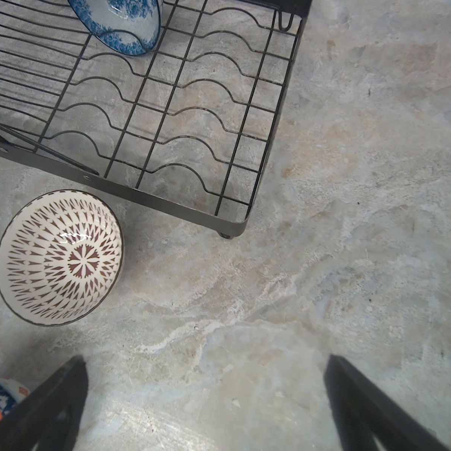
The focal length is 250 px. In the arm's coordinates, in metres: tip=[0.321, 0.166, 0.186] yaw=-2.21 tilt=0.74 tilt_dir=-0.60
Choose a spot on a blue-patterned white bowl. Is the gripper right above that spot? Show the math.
Blue-patterned white bowl: pixel (124, 22)
Where the gripper would land: (210, 325)
Gap right in the image ≈ -0.106 m
Gap up in the image ≈ 0.341 m
Image right, in the arm's axes = (cos(yaw), sin(yaw)) = (cos(-2.21), sin(-2.21)) = (-0.597, -0.803)
Image up, in the arm's axes = (-sin(yaw), cos(yaw)) = (0.803, -0.597)
Move = gap right × image right + gap up × image up = -0.106 × (-0.597, -0.803) + 0.341 × (0.803, -0.597) = (0.337, -0.118) m
Goal = tip + move = (0.321, 0.166) + (0.337, -0.118) = (0.658, 0.048) m
Distance to move = √(0.337² + (-0.118)²) = 0.357 m
Lined up (within 0.02 m)? 0.357 ≥ 0.02, so no
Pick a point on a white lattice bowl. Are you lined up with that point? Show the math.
White lattice bowl: pixel (59, 257)
Where the gripper would land: (210, 325)
Gap right in the image ≈ -0.159 m
Gap up in the image ≈ 0.065 m
Image right, in the arm's axes = (cos(yaw), sin(yaw)) = (cos(-2.21), sin(-2.21)) = (-0.597, -0.803)
Image up, in the arm's axes = (-sin(yaw), cos(yaw)) = (0.803, -0.597)
Move = gap right × image right + gap up × image up = -0.159 × (-0.597, -0.803) + 0.065 × (0.803, -0.597) = (0.147, 0.089) m
Goal = tip + move = (0.321, 0.166) + (0.147, 0.089) = (0.468, 0.255) m
Distance to move = √(0.147² + 0.089²) = 0.172 m
Lined up (within 0.02 m)? 0.172 ≥ 0.02, so no
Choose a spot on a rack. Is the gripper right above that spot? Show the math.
Rack: pixel (157, 126)
Where the gripper would land: (210, 325)
Gap right in the image ≈ -0.063 m
Gap up in the image ≈ 0.214 m
Image right, in the arm's axes = (cos(yaw), sin(yaw)) = (cos(-2.21), sin(-2.21)) = (-0.597, -0.803)
Image up, in the arm's axes = (-sin(yaw), cos(yaw)) = (0.803, -0.597)
Move = gap right × image right + gap up × image up = -0.063 × (-0.597, -0.803) + 0.214 × (0.803, -0.597) = (0.209, -0.077) m
Goal = tip + move = (0.321, 0.166) + (0.209, -0.077) = (0.530, 0.089) m
Distance to move = √(0.209² + (-0.077)²) = 0.223 m
Lined up (within 0.02 m)? 0.223 ≥ 0.02, so no
